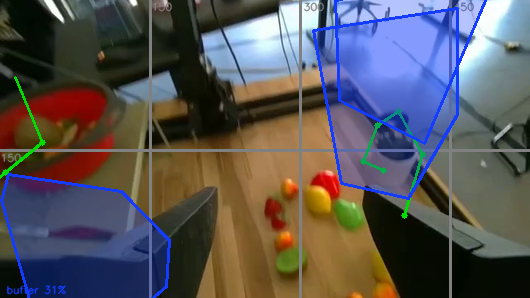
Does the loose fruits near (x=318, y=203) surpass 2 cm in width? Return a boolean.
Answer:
true
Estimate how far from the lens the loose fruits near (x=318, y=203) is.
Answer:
47.1 cm
